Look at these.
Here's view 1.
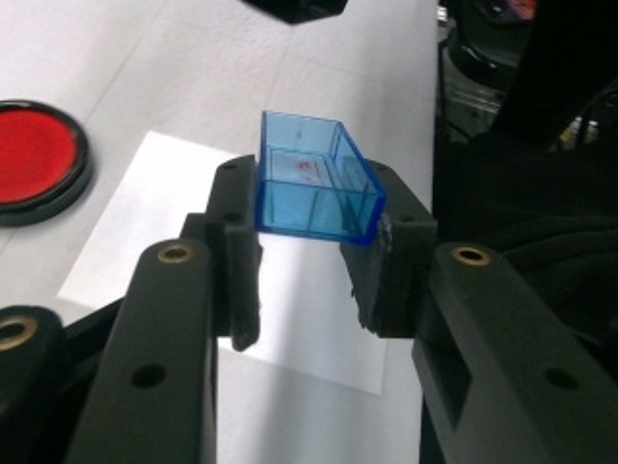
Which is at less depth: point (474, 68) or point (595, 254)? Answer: Point (595, 254).
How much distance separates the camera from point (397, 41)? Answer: 320 millimeters.
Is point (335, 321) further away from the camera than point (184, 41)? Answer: No.
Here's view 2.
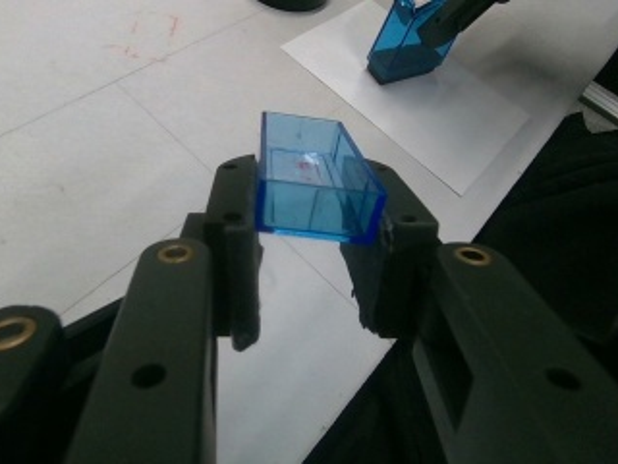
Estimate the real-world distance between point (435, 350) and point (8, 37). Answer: 267 millimeters.
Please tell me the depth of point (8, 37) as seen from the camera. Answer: 217 millimeters.
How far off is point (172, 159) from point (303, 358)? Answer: 117 millimeters.
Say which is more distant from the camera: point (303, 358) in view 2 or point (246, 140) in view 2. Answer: Point (246, 140) in view 2.
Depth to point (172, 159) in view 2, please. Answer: 209 millimeters.
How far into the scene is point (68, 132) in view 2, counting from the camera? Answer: 200 millimeters.
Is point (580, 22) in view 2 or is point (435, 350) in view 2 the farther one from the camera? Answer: Point (580, 22) in view 2.
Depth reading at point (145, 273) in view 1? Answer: 71 millimeters.
